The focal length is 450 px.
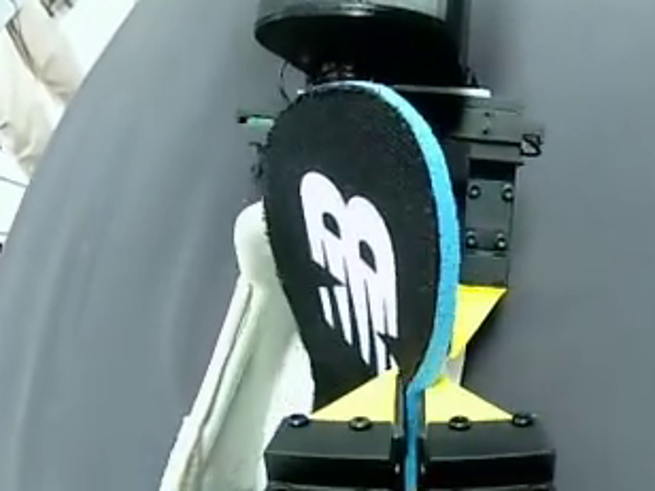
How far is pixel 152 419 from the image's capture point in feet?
0.829

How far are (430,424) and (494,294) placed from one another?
0.325 feet

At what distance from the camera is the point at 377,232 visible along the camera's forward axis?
10.2 cm

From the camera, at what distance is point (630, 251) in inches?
7.54

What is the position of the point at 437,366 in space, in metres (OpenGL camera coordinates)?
(0.025, -0.029, -0.100)

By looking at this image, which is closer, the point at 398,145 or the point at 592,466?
the point at 398,145

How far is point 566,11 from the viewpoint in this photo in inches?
10.56

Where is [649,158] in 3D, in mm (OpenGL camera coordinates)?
(183, 48, -204)

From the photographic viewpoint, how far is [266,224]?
0.130 metres

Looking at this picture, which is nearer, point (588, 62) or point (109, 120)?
point (588, 62)

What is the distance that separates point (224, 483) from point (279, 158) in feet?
0.399

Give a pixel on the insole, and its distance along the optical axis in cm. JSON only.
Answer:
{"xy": [341, 256], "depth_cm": 11.2}

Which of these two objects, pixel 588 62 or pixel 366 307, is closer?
pixel 366 307

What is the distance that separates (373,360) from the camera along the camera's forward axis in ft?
0.371

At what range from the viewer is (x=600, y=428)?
0.167 meters

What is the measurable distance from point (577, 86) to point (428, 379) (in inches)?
9.26

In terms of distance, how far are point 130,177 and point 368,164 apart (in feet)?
1.024

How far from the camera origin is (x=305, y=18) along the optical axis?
0.109 m
